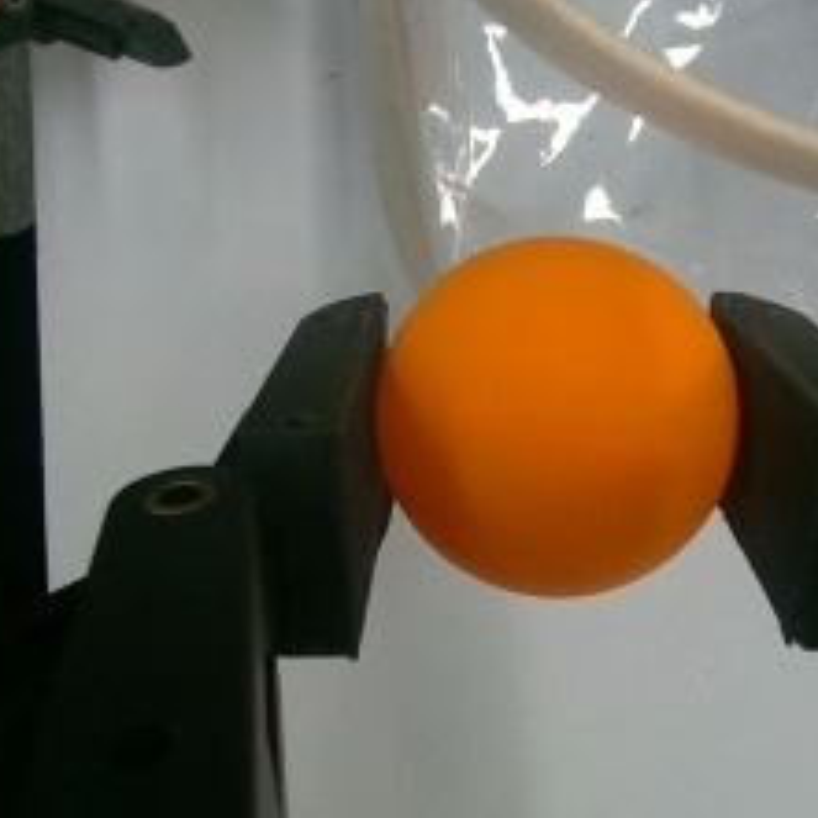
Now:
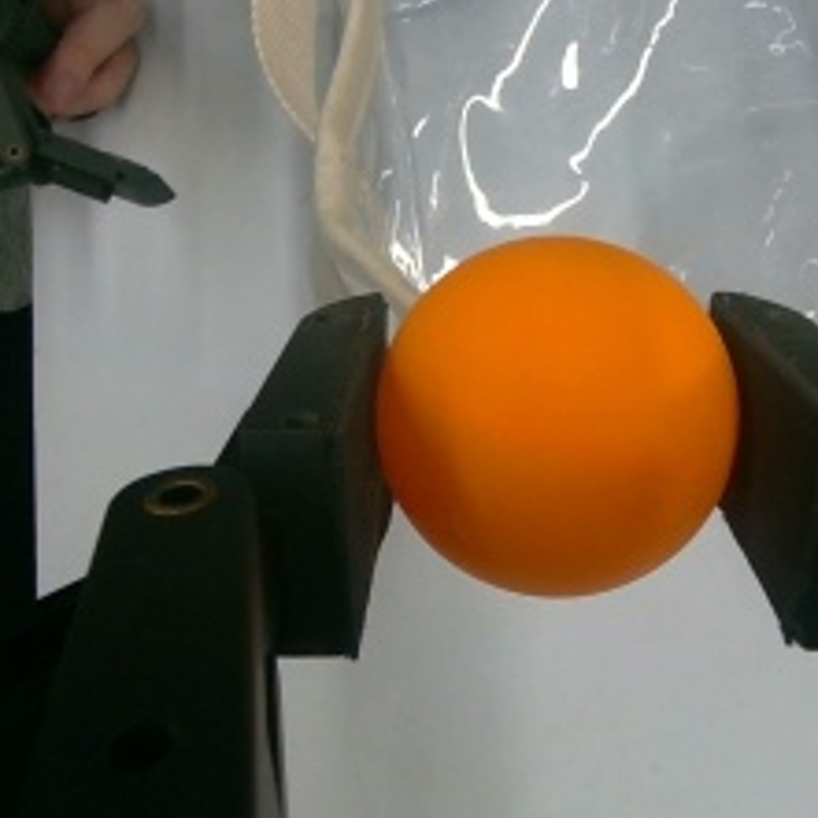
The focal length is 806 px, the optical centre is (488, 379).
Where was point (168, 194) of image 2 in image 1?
[183, 52]
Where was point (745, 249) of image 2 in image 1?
[798, 124]
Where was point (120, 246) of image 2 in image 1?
[126, 139]
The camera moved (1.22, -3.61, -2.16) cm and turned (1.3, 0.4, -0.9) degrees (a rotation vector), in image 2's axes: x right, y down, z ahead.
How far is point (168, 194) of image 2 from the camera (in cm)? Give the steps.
Match in image 1: (183, 52)
Lens distortion: small
With the camera's turn undone = (183, 52) rotated by (-1.3, -0.4, 0.9) degrees = (184, 68)
Shift in y = 68 - 194 = -126 px
Pixels from centre = 68 - 379 = -311 px
Depth = (focal length × move down - pixels from centre × move ahead) / shift = (806 × (-3.61) - (-311) × (-2.16)) / (-126) = (-2909.66 - 671.76) / (-126) = -3581.42 / (-126) = 28.4 cm
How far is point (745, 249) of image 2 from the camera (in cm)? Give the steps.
Match in image 1: (798, 124)
Lens distortion: small
With the camera's turn undone = (798, 124) rotated by (-1.3, -0.4, 0.9) degrees = (793, 149)
Shift in y = 149 - 249 = -100 px
Pixels from centre = 149 - 379 = -230 px
Depth = (focal length × move down - pixels from centre × move ahead) / shift = (806 × (-3.61) - (-230) × (-2.16)) / (-100) = (-2909.66 - 496.8) / (-100) = -3406.46 / (-100) = 34.1 cm
